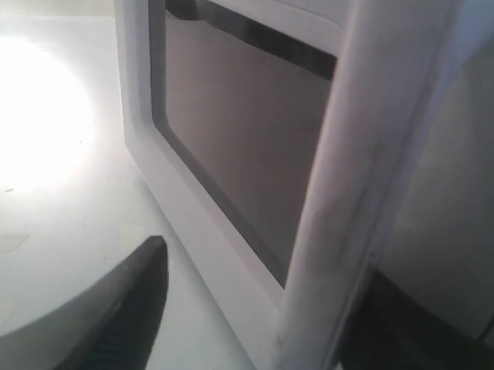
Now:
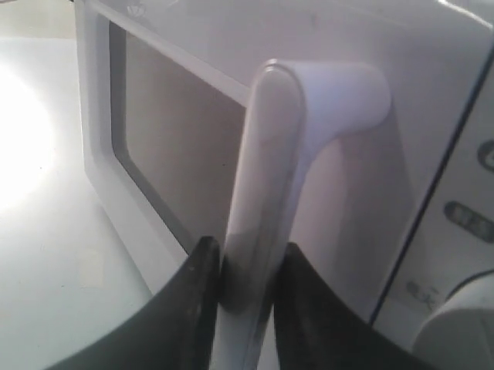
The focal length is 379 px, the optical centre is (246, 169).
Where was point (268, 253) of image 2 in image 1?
moved
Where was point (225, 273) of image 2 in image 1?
on the gripper
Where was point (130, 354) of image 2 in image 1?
on the gripper
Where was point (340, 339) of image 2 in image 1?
on the gripper
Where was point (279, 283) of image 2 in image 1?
on the gripper
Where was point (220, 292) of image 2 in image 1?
on the gripper
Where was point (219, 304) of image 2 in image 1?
on the gripper
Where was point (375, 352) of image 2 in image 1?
on the gripper
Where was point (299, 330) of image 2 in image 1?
on the gripper
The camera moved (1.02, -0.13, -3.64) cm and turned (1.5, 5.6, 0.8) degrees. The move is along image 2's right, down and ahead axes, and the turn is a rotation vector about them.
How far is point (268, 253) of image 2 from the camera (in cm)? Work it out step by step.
In image 1: it moved, so can't triangulate
Depth by eye: about 9.8 cm
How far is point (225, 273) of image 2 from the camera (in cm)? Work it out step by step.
In image 1: it moves with the camera, so can't triangulate
Depth by eye: about 9.3 cm
